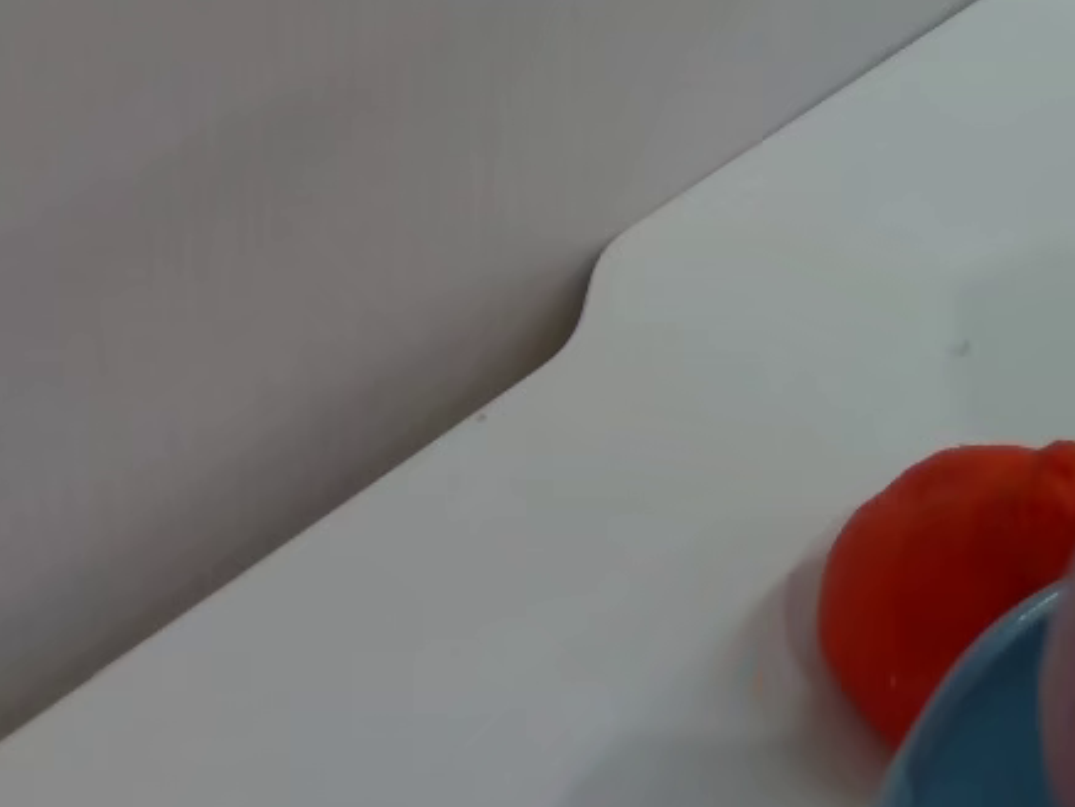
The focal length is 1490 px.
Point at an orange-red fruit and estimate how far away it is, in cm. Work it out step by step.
Pixel: (975, 527)
Edge pixels: (835, 673), (1054, 443)
Size in pixels = √((1054 - 835)² + (673 - 443)²) = 318 px
True size ≈ 6.9 cm
Depth = focal length · true size / size in pixels = 1490 · 6.9 / 318 = 32.3 cm
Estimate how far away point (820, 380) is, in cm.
42.3
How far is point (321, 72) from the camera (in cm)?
33.7
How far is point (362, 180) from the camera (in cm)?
36.7
